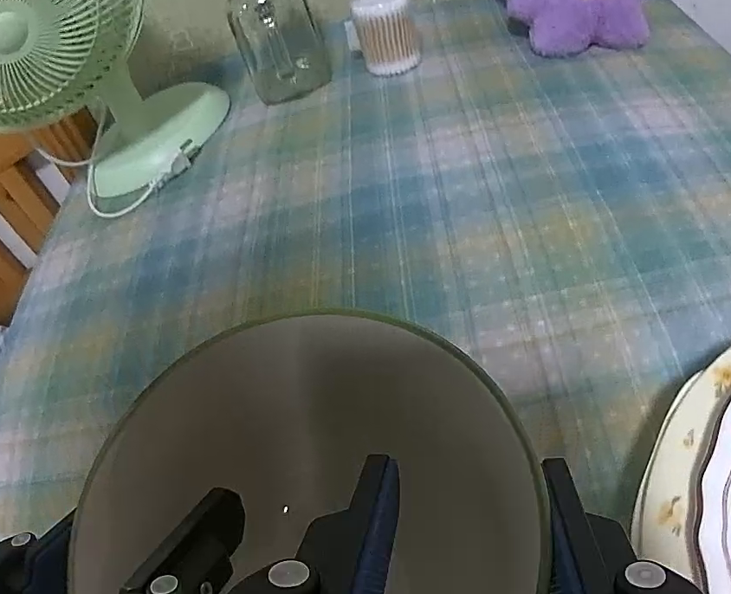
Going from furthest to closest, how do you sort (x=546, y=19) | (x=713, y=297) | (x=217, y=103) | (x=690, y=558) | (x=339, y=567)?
(x=217, y=103) → (x=546, y=19) → (x=713, y=297) → (x=690, y=558) → (x=339, y=567)

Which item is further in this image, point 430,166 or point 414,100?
point 414,100

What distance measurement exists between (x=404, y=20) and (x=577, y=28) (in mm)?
155

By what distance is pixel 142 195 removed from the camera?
18.61 inches

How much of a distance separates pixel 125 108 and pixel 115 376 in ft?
0.96

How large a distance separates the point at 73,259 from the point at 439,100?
0.36m

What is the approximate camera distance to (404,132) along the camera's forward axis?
412 mm

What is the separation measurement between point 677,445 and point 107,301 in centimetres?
39.7

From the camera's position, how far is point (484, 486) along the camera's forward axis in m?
0.11

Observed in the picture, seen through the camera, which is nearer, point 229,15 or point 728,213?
point 728,213

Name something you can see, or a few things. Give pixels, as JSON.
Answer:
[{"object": "bowl", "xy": [302, 524]}]

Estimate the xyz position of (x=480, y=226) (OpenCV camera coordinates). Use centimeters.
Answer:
(7.1, -4.5, 32.8)

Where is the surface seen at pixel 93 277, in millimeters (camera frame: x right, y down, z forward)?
(-235, -20, 418)

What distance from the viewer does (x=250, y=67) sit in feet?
1.55

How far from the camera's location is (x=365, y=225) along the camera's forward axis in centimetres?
35.6

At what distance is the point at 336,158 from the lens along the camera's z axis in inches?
16.28

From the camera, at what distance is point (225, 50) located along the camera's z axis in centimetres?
58.6

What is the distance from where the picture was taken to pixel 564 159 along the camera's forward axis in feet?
1.14
